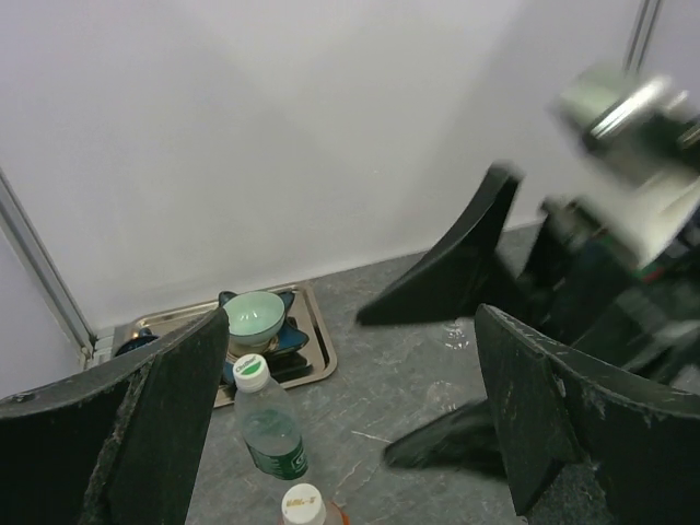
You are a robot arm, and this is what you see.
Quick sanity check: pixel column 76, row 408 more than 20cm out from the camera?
No
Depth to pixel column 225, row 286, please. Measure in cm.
Approx. 87.0cm
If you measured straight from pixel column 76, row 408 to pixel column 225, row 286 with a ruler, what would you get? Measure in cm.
Approx. 83.0cm
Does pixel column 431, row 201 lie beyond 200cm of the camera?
No
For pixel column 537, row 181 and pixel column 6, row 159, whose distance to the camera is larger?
Pixel column 537, row 181
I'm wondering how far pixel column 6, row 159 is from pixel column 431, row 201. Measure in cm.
Approx. 74.9cm
